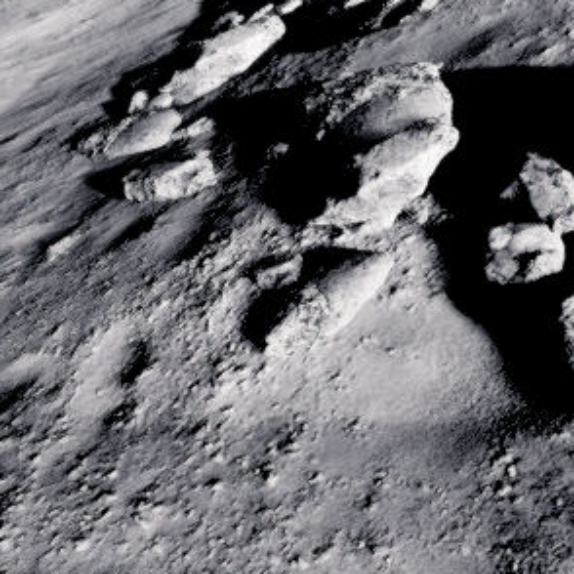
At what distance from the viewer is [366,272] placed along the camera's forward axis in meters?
4.70

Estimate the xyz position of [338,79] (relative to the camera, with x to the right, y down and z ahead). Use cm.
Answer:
(46, -213, 651)

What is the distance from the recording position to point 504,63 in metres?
6.36

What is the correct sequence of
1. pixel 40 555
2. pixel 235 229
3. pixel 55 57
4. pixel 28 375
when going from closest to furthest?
pixel 40 555
pixel 28 375
pixel 235 229
pixel 55 57

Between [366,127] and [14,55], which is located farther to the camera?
[14,55]

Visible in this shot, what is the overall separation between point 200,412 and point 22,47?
1648 centimetres

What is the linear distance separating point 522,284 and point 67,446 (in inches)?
133

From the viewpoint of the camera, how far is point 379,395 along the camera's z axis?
14.0 feet

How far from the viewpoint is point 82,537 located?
380 cm

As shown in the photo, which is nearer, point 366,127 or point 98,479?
point 98,479

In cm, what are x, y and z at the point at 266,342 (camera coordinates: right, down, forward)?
(-19, 40, 463)

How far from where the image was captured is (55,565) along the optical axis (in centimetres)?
366

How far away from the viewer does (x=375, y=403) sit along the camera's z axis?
423 centimetres

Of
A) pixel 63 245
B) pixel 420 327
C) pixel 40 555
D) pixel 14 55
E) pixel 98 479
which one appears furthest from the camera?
pixel 14 55

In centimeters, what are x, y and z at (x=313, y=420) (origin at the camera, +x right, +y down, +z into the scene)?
(13, 87, 425)

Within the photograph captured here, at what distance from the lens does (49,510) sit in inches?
158

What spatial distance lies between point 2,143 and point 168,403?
319 inches

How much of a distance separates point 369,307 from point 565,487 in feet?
5.52

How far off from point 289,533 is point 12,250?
5205mm

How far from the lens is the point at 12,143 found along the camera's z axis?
10348 millimetres

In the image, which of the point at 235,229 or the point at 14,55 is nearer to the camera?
the point at 235,229

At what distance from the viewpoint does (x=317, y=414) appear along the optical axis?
4266 millimetres

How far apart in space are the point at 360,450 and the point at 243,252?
2.12 metres
